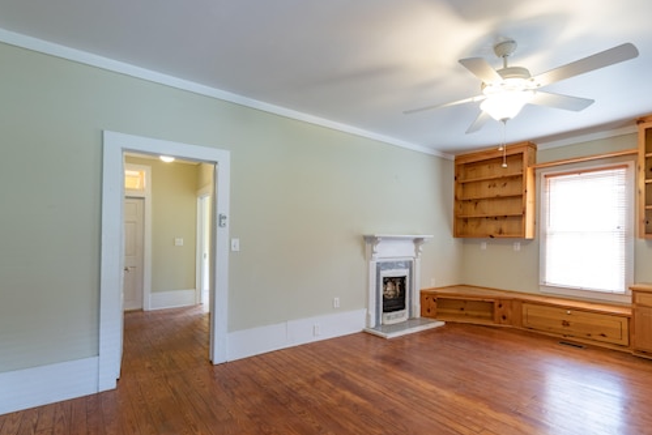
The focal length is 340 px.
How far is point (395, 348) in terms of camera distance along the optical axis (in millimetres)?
3768

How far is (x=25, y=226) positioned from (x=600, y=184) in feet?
19.8

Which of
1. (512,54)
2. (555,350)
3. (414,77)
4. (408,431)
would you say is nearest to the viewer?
(408,431)

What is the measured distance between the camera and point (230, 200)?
3.46m

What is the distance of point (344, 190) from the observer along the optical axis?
4341 mm

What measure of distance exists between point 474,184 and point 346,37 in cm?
397

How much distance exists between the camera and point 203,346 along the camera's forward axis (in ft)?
12.6

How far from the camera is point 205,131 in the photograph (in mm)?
3347

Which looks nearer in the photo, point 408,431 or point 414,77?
point 408,431

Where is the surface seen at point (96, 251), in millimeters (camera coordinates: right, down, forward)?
(-1835, 281, 2788)

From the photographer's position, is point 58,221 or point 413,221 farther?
point 413,221

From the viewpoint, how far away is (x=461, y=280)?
5.74m

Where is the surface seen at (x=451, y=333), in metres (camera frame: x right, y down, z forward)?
(1.67, 1.55, 4.34)

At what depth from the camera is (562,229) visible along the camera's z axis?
4.57m

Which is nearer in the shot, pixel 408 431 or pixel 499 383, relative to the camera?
pixel 408 431

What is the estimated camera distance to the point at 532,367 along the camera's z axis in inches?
125

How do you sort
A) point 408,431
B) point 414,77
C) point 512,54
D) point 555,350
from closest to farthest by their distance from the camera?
point 408,431 → point 512,54 → point 414,77 → point 555,350

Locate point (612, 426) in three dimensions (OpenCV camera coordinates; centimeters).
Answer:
(195, 142, 216)

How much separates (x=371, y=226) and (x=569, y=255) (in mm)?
2740

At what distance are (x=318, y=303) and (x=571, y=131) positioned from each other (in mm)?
3945

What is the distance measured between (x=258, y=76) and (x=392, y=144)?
243 centimetres

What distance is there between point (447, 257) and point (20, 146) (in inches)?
211

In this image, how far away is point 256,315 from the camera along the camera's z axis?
3.58 metres
